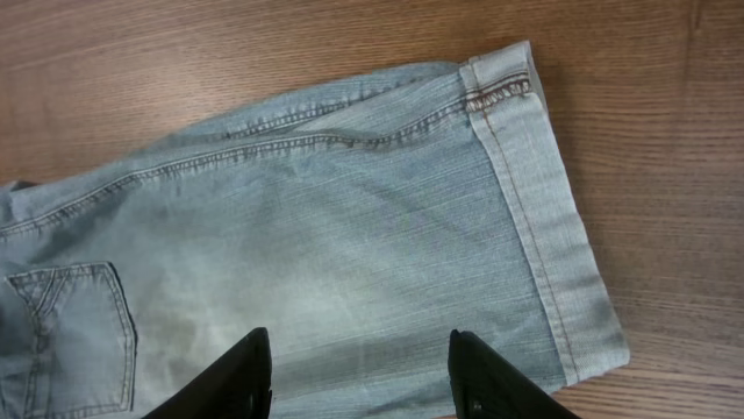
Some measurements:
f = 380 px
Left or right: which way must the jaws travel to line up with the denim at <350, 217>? left
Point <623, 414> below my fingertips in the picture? yes
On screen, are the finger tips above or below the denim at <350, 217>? below
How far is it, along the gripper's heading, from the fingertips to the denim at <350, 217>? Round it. 0.16 m
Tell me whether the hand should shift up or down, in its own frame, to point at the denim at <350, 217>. down
